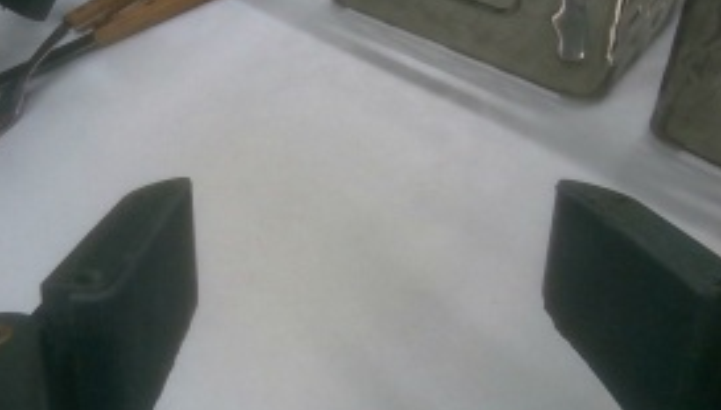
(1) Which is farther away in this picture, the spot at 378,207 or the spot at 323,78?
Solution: The spot at 323,78 lies farther out.
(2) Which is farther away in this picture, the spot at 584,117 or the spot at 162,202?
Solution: The spot at 584,117 lies farther out.
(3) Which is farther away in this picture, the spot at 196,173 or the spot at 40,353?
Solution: The spot at 196,173 lies farther out.
